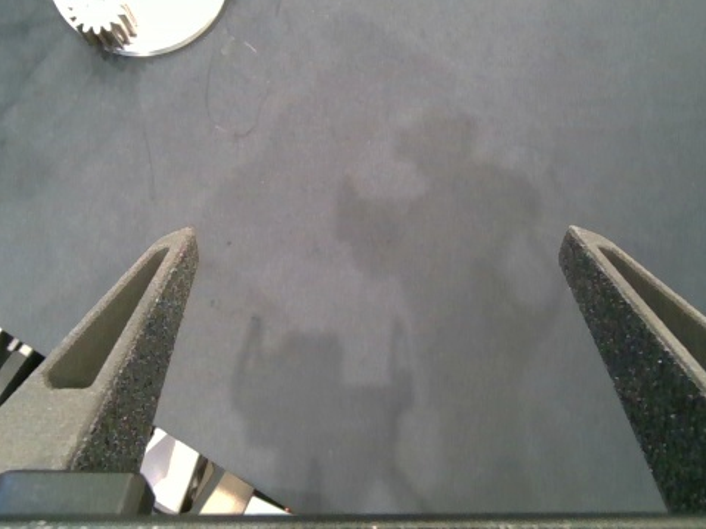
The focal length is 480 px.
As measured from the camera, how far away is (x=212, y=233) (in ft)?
1.165

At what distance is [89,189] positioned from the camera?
13.79 inches

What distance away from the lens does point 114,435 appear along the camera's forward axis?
3.01 inches

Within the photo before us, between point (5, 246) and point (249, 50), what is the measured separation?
0.236m

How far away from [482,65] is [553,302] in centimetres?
19.6

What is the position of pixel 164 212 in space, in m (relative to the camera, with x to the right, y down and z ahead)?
(-0.142, -0.039, 0.353)

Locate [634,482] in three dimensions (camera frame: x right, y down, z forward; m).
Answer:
(0.210, 0.163, 0.363)

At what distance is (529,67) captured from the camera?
391mm

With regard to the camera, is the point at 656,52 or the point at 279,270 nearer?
the point at 279,270

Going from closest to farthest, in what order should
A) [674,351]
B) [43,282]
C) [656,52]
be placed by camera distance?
[674,351] → [43,282] → [656,52]

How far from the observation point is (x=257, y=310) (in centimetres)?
35.2

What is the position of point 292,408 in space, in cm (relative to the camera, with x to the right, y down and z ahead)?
(-4.5, 10.5, 34.8)

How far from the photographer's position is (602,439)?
1.194ft

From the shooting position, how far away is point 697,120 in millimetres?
399

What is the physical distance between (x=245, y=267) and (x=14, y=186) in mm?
184

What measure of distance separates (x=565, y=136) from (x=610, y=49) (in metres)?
0.087

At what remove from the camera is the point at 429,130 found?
0.378m

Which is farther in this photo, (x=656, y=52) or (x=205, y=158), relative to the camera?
(x=656, y=52)

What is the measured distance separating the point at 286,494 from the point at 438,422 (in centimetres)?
12.2

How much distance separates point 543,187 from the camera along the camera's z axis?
15.00 inches

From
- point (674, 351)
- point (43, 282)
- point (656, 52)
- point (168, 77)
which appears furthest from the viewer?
point (656, 52)

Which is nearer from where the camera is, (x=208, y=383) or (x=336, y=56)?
(x=208, y=383)

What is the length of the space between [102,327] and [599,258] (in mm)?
107
